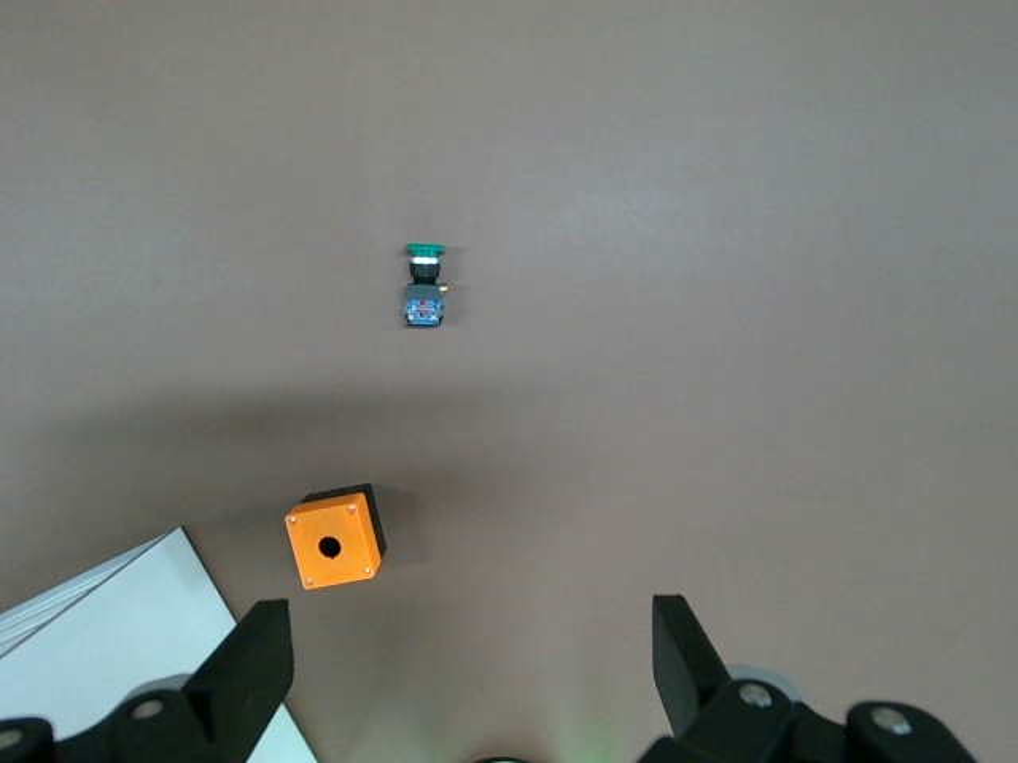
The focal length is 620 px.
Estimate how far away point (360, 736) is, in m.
0.70
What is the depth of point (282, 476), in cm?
65.0
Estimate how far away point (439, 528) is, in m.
0.66
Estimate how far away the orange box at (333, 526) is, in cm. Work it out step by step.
Real size ~ 9.2 cm
Opposite edges: (325, 492), (347, 582)
Size in pixels = sqrt((347 - 325)**2 + (582 - 492)**2) = 93 px
Depth = focal length * real size / size in pixels = 620 * 9.2 / 93 = 61.3 cm
